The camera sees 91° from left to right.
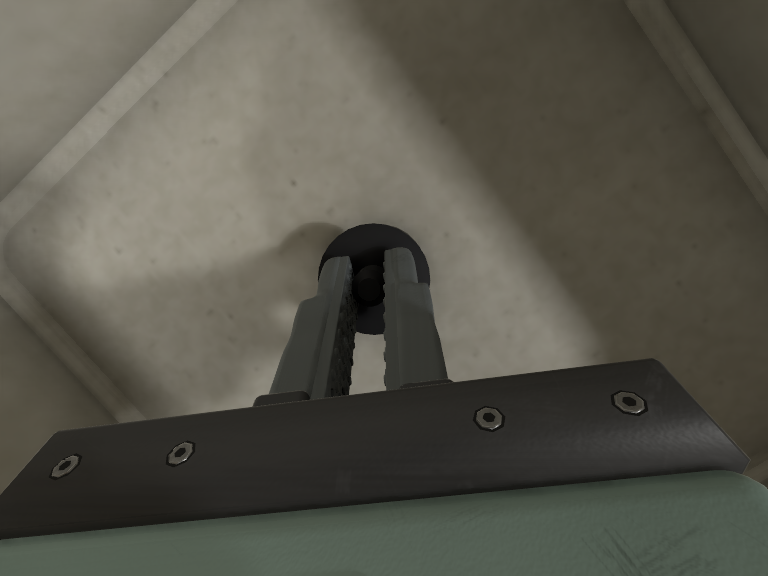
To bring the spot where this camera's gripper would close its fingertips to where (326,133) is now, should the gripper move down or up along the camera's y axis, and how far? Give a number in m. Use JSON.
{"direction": "up", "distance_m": 0.071}

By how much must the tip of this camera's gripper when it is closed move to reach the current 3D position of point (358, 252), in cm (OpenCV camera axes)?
(-0.5, -0.9, 0.3)

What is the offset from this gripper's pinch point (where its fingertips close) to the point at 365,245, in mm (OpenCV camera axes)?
(-2, -12, 3)

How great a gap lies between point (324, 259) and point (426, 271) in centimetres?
4.3

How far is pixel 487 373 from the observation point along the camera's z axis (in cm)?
20.1

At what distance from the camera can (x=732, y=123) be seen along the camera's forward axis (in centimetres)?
17.1

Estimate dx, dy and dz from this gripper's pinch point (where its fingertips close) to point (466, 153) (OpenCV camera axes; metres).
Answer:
(0.046, -0.060, 0.031)

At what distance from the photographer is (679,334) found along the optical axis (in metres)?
0.192

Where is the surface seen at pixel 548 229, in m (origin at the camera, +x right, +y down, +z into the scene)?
(0.082, -0.029, 0.187)

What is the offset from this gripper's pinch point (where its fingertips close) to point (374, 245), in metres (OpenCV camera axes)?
(0.001, -0.012, 0.003)

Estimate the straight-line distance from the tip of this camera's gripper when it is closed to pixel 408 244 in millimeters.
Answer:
20

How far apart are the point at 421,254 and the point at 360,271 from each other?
29 millimetres

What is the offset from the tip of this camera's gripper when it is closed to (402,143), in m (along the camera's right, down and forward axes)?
(0.014, -0.065, 0.032)

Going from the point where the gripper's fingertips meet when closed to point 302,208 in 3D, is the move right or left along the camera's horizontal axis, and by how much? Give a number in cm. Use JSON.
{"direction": "left", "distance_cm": 3.7}

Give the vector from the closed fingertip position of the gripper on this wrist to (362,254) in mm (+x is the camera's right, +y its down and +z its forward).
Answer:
(-4, -8, 3)

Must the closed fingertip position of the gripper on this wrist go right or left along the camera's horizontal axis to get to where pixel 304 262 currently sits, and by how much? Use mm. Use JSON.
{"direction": "left", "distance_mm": 37}

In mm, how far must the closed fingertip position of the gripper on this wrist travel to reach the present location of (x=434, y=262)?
52

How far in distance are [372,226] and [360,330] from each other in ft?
0.147

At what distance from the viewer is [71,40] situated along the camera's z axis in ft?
0.501

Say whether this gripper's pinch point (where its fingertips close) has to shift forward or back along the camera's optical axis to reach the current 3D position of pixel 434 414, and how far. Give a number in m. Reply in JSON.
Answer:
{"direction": "back", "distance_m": 0.092}
